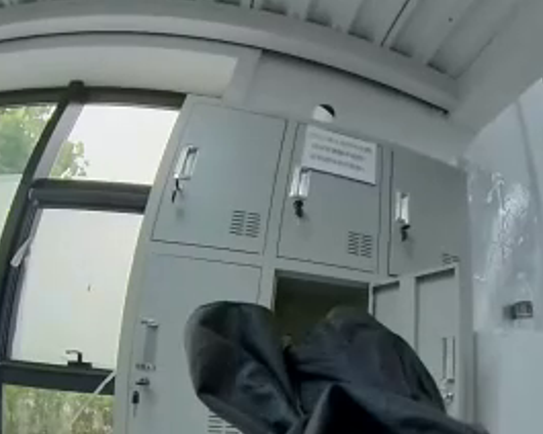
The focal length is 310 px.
Tell me which of the point at column 523, row 129 and the point at column 490, row 211 sits nearer to the lens. -> The point at column 490, row 211
How far back from the lens is the point at column 294, row 277? -> 73.0 centimeters
Please tell me the depth of the point at column 357, row 205 as seen from the camera. -> 82.6 centimeters
Depth reading at the point at column 134, row 267? -> 69.8 centimeters
